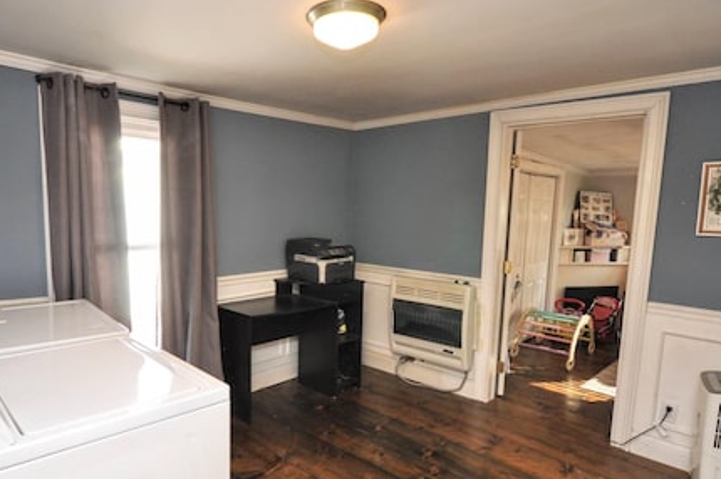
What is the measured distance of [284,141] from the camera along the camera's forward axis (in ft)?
12.1

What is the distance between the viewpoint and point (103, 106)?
2.49 m

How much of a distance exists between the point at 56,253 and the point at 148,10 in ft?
4.60

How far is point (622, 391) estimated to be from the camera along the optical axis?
3003mm

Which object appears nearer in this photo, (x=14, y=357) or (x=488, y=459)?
(x=14, y=357)

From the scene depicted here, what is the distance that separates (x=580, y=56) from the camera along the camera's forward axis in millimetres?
2444

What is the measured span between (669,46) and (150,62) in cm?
256

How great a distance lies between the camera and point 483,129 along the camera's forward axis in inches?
139

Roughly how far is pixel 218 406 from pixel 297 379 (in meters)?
2.65

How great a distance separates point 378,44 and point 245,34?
620mm

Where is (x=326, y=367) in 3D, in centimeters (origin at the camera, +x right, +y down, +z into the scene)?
(-29, 101, 354)

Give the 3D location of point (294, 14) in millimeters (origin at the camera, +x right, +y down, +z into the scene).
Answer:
(-277, -899, 1819)

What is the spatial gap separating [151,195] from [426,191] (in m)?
2.14

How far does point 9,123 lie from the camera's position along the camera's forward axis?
7.15ft

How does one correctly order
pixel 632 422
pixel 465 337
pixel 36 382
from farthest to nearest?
1. pixel 465 337
2. pixel 632 422
3. pixel 36 382

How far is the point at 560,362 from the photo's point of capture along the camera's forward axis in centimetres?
459

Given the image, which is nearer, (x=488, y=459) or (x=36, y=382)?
(x=36, y=382)

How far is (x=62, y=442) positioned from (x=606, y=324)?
18.6ft

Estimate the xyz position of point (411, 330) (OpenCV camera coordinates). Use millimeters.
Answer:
(394, 758, 3811)

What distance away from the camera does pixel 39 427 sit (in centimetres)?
94

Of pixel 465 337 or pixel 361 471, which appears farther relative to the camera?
pixel 465 337

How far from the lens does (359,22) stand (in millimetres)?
1743

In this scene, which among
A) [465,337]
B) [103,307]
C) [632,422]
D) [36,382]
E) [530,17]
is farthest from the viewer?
[465,337]
